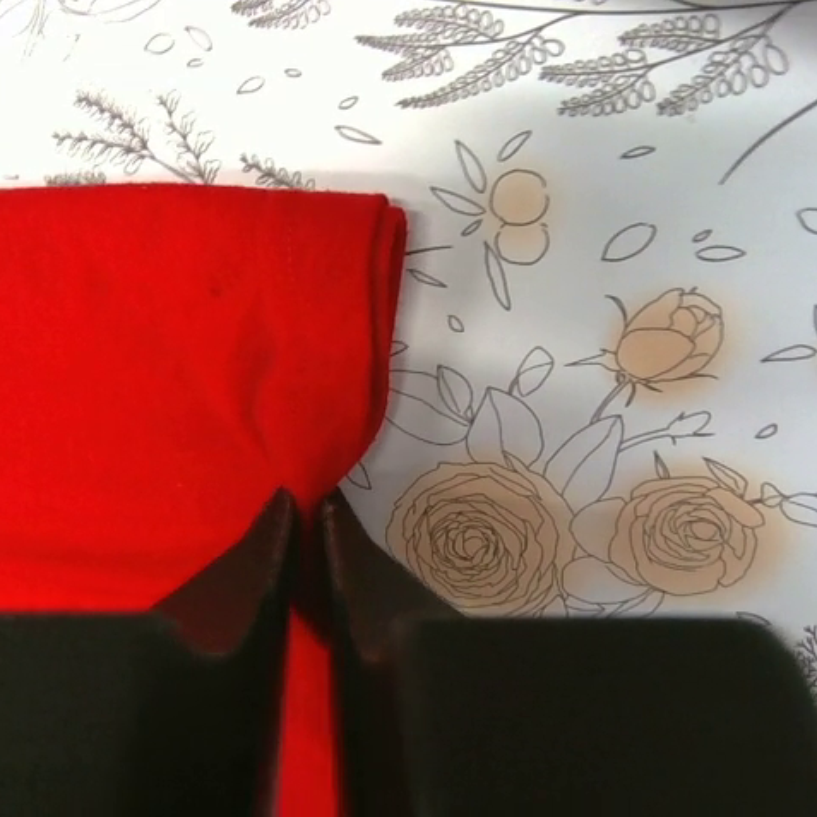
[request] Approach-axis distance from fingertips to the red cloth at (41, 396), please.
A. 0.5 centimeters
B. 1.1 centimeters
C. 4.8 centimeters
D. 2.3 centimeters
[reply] D
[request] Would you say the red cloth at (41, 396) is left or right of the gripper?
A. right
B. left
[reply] B
